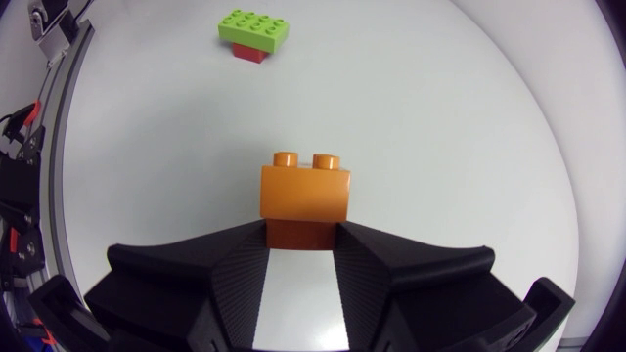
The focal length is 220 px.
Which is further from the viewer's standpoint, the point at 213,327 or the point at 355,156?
the point at 355,156

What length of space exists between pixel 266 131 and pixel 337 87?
8.3 cm

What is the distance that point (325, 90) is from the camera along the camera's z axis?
0.664 ft

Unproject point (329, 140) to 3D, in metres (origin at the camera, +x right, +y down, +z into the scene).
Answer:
(0.020, -0.020, 0.184)

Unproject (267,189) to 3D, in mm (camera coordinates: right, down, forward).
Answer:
(-15, 10, 88)

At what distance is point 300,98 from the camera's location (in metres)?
0.196

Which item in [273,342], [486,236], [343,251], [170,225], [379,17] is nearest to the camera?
[343,251]

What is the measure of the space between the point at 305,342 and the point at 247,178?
0.439 feet

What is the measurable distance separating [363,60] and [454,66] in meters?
0.165

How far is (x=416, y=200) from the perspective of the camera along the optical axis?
0.173 metres

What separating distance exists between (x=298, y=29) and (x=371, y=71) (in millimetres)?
102

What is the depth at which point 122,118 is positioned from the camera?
16.8 centimetres

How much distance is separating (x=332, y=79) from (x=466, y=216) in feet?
0.632

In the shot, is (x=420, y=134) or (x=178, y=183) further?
(x=420, y=134)

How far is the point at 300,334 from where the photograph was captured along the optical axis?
127mm

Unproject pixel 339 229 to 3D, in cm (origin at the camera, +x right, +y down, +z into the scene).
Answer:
(1.5, 2.7, 9.1)

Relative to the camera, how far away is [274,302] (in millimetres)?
134

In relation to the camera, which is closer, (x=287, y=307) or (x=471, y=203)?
(x=287, y=307)

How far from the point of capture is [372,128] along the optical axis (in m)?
0.193

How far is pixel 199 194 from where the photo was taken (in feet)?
0.509

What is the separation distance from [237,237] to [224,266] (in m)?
0.021

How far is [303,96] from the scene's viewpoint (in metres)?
0.197

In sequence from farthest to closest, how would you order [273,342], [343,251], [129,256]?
[273,342]
[343,251]
[129,256]
